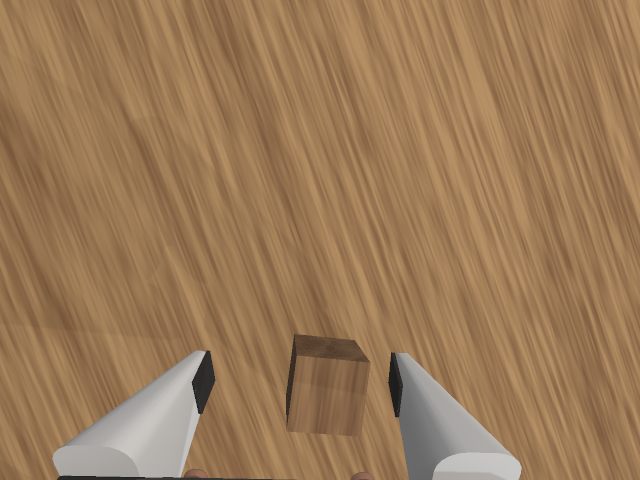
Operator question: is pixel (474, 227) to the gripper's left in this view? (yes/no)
No.
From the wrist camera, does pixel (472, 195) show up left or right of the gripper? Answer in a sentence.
For pixel (472, 195), it's right.
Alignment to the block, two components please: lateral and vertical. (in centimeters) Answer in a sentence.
The move is 0.9 centimetres to the right and 0.2 centimetres down.
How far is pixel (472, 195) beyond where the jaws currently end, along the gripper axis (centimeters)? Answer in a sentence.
It's 5.2 centimetres.
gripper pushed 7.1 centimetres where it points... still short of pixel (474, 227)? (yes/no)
No.
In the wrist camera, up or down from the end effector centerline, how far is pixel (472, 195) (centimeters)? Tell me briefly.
Estimate: 4.9 centimetres up.
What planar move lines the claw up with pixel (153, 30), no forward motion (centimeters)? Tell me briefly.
Approximately 6.0 centimetres to the left and 11.3 centimetres up.
